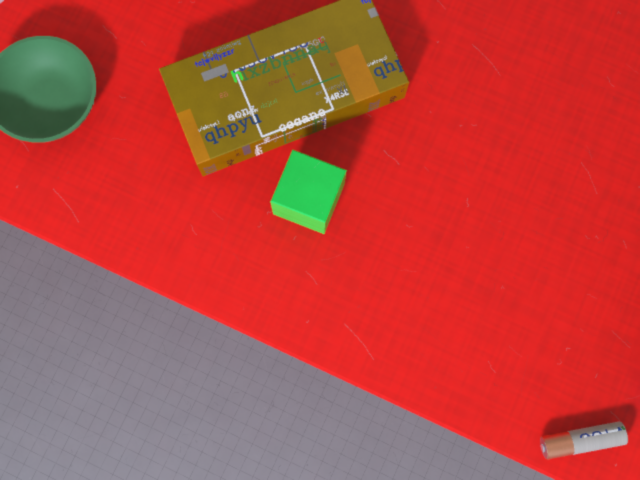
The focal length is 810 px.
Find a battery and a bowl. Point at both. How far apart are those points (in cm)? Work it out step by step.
Battery: at (583, 440), depth: about 63.3 cm
Bowl: at (44, 89), depth: about 70.0 cm
Gap across the image: about 53.0 cm
Depth gap = 70.0 - 63.3 = 6.7 cm
Total distance = sqrt(gap across the image^2 + depth gap^2) = sqrt(53.0^2 + 6.7^2) = 53.4 cm
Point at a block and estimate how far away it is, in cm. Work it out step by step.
Pixel: (308, 191)
Edges: (295, 222), (320, 160)
Size in the image = sqrt((320 - 295)^2 + (222 - 160)^2) = 67 px
Physical size: about 5.7 cm
Distance = focal length * physical size / size in the image = 810 * 5.7 / 67 = 68.9 cm
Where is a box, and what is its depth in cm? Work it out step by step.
Pixel: (284, 83)
Edges: (180, 122), (389, 41)
Size in the image = sqrt((389 - 180)^2 + (122 - 41)^2) = 224 px
Physical size: about 18.7 cm
Distance = focal length * physical size / size in the image = 810 * 18.7 / 224 = 67.6 cm
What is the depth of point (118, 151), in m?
0.69
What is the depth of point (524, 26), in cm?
71.9
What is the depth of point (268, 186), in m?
0.69
